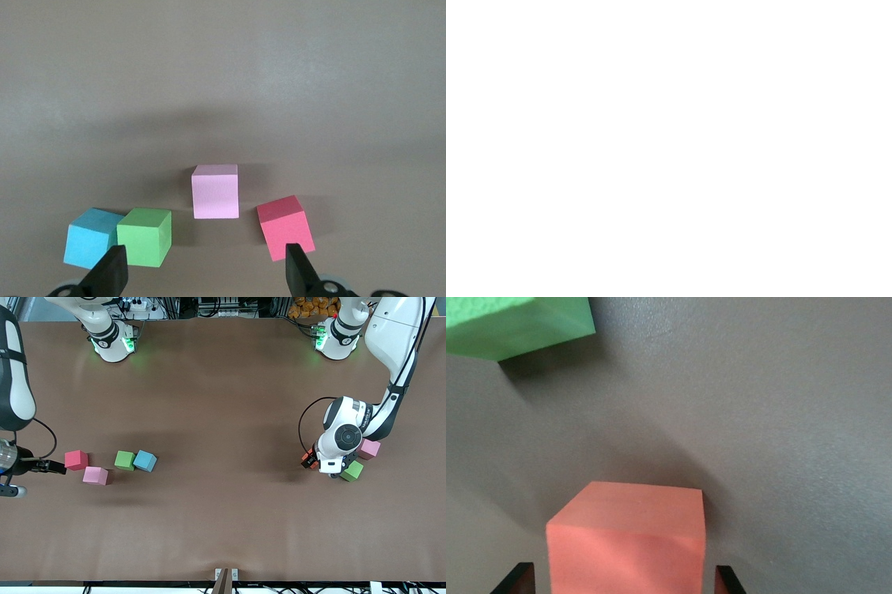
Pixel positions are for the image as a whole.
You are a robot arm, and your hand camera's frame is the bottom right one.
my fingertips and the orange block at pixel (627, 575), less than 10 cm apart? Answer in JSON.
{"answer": true}

